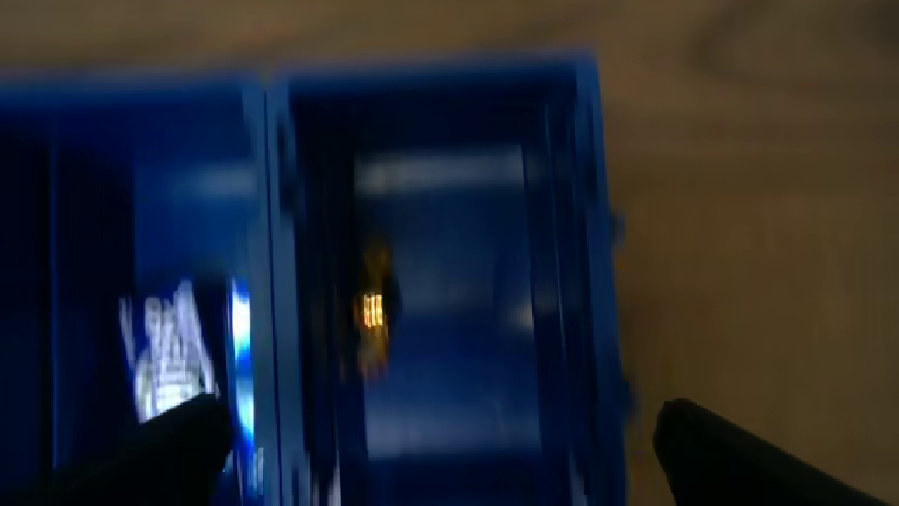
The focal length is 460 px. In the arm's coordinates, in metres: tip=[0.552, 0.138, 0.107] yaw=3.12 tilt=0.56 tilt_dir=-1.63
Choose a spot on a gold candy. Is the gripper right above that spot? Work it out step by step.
Gold candy: at (374, 309)
Spot straight below the gripper: (444, 340)
Gap right in the picture ≈ -0.030 m
Gap up in the picture ≈ 0.014 m
Picture right, in the arm's axes = (cos(yaw), sin(yaw)) = (cos(3.12), sin(3.12)) = (-1.000, 0.022)
Picture up, in the arm's axes = (-sin(yaw), cos(yaw)) = (-0.022, -1.000)
Move = gap right · picture right + gap up · picture up = -0.030 · (-1.000, 0.022) + 0.014 · (-0.022, -1.000) = (0.030, -0.015) m
New position = tip + move = (0.552, 0.138) + (0.030, -0.015) = (0.582, 0.123) m
Length of the move = √(0.030² + (-0.015)²) = 0.034 m
Lined up (within 0.02 m)? 0.034 ≥ 0.02, so no
